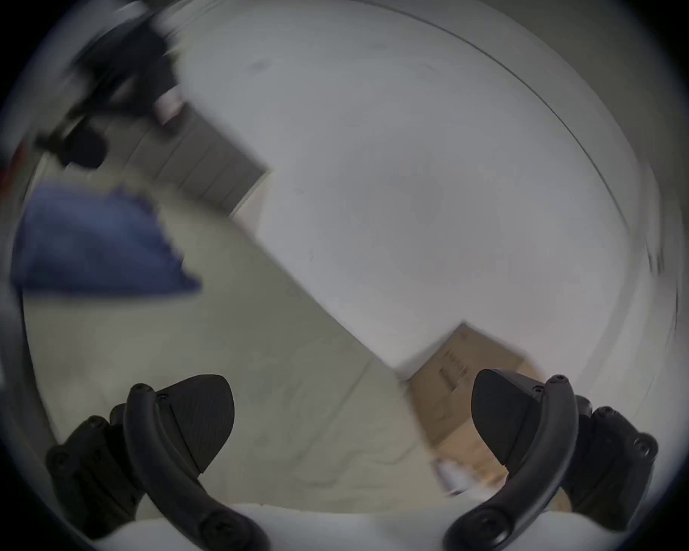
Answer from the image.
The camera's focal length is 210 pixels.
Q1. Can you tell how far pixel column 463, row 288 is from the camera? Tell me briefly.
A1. Along the camera's viewing axis, pixel column 463, row 288 is 1115 mm out.

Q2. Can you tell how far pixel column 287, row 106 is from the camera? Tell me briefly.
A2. Along the camera's viewing axis, pixel column 287, row 106 is 1194 mm out.

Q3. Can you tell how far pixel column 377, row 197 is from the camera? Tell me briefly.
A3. Along the camera's viewing axis, pixel column 377, row 197 is 1153 mm out.

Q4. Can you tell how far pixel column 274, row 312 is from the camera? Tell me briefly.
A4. Along the camera's viewing axis, pixel column 274, row 312 is 696 mm out.

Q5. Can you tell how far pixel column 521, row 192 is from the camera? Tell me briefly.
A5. Along the camera's viewing axis, pixel column 521, row 192 is 1038 mm out.

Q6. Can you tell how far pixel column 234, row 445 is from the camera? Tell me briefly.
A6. Along the camera's viewing axis, pixel column 234, row 445 is 231 mm out.

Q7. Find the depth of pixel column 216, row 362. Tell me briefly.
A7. Measured from the camera, pixel column 216, row 362 is 347 mm away.

